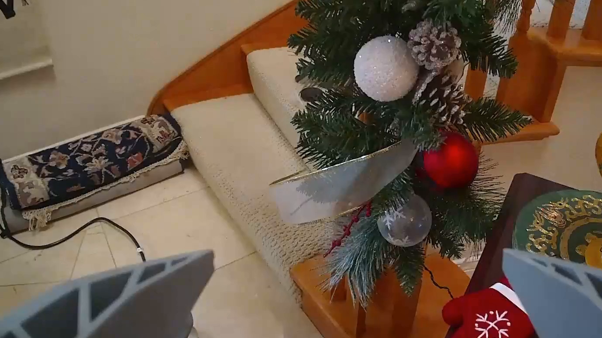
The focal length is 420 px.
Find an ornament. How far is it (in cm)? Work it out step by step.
Position in the image: (384, 59)
Endpoints: (370, 40), (398, 98)
Apparent size = √((398 − 370)² + (98 − 40)²) = 64 px
True size ≈ 6.6 cm
Depth = focal length × true size / apparent size = 420 × 6.6 / 64 = 43.3 cm
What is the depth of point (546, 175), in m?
1.070
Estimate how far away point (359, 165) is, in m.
0.492
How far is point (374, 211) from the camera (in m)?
0.521
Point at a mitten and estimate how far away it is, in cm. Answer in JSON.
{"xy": [492, 321], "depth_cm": 35.0}
